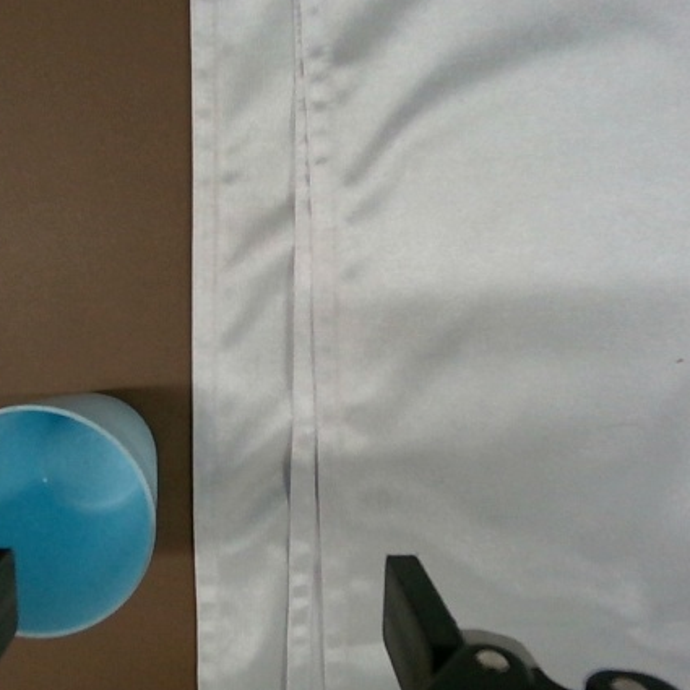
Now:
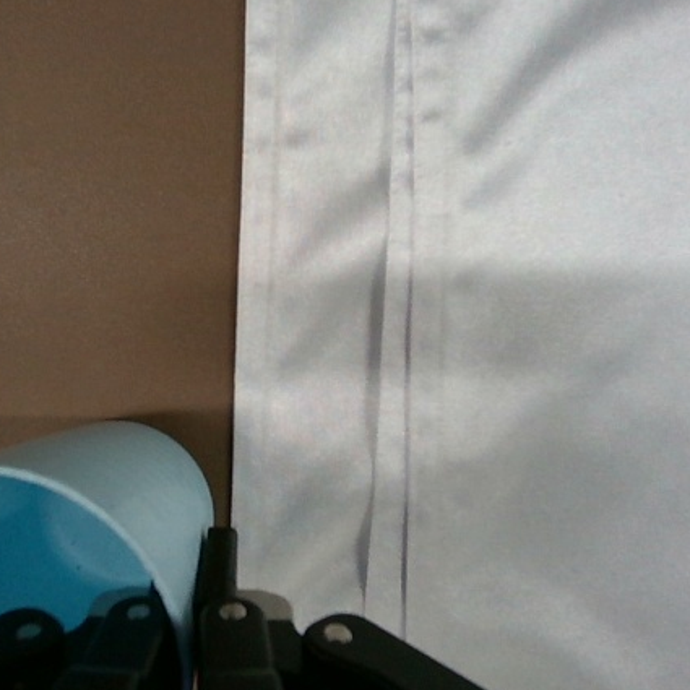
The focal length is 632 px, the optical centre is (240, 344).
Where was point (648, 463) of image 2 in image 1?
[488, 400]
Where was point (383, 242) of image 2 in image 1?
[292, 248]
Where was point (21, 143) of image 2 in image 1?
[39, 186]
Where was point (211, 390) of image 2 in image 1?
[175, 355]
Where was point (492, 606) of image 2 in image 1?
[381, 506]
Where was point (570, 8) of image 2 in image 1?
[415, 84]
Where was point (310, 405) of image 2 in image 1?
[245, 364]
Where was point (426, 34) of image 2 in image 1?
[315, 105]
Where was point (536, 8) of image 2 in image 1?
[392, 85]
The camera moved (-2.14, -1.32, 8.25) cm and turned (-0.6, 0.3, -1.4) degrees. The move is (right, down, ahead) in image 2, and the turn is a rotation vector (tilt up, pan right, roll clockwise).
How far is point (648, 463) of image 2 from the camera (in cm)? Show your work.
Match in image 1: (488, 400)
Lens distortion: small
With the camera's turn undone = (488, 400) rotated by (0.6, -0.3, 1.4) degrees = (483, 399)
Parallax in x = 483 − 648 = -165 px
Pixels from centre = 483 − 240 = 243 px
Depth = (focal length × move right − pixels from centre × move ahead) / parallax = (632 × (-2.14) − 243 × 8.25) / (-165) = (-1352.48 − 2004.75) / (-165) = -3357.23 / (-165) = 20.3 cm
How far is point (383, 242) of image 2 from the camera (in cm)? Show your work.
Match in image 1: (292, 248)
Lens distortion: small
With the camera's turn undone = (292, 248) rotated by (0.6, -0.3, 1.4) degrees = (291, 243)
Parallax in x = 291 − 383 = -92 px
Pixels from centre = 291 − 240 = 51 px
Depth = (focal length × move right − pixels from centre × move ahead) / parallax = (632 × (-2.14) − 51 × 8.25) / (-92) = (-1352.48 − 420.75) / (-92) = -1773.23 / (-92) = 19.3 cm
